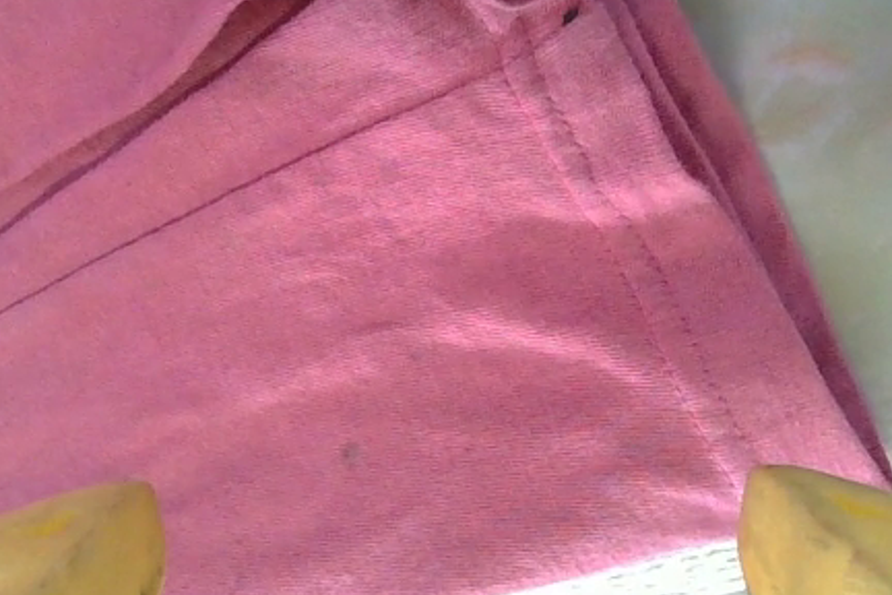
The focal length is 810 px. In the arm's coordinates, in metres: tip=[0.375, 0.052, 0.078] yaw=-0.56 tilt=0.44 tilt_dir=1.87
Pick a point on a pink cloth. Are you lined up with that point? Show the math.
Pink cloth: pixel (261, 145)
Going straight down, the gripper lands at: (564, 337)
Gap right in the image ≈ -0.062 m
Gap up in the image ≈ 0.037 m
Image right, in the arm's axes = (cos(yaw), sin(yaw)) = (cos(-0.56), sin(-0.56)) = (0.847, -0.531)
Image up, in the arm's axes = (-sin(yaw), cos(yaw)) = (0.531, 0.847)
Move = gap right * image right + gap up * image up = -0.062 * (0.847, -0.531) + 0.037 * (0.531, 0.847) = (-0.033, 0.064) m
Target = tip + move = (0.375, 0.052) + (-0.033, 0.064) = (0.342, 0.116) m
Length of the move = sqrt((-0.033)^2 + 0.064^2) = 0.072 m
Lined up (within 0.02 m)? 0.072 >= 0.02, so no
